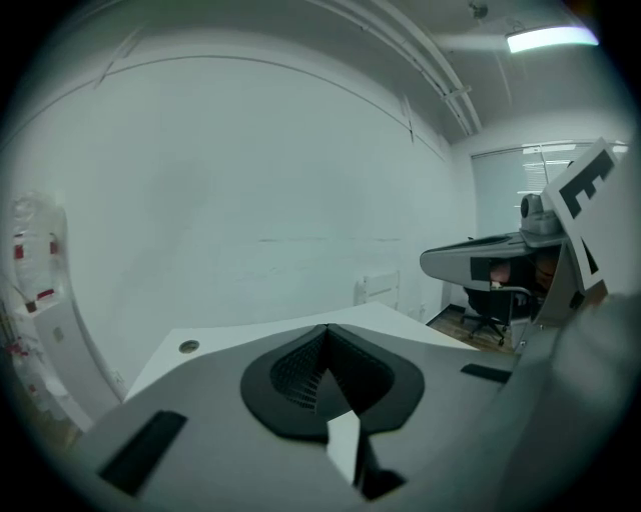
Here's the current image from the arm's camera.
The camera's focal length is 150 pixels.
farther one between pixel (x=203, y=233) and pixel (x=374, y=288): Pixel (x=374, y=288).
pixel (x=420, y=193) z-depth: 121.4 centimetres.
estimated 3D distance, pixel (x=420, y=193) to pixel (x=378, y=140): 64.6 centimetres.
Euclidean distance pixel (x=339, y=265) to pixel (x=247, y=195): 57.4 centimetres.
pixel (x=247, y=195) camera depth: 57.8 centimetres.
est. distance pixel (x=203, y=233) to pixel (x=374, y=288): 95.6 centimetres.
pixel (x=378, y=140) camera distance: 91.8 centimetres.
depth of pixel (x=366, y=260): 92.7 centimetres.
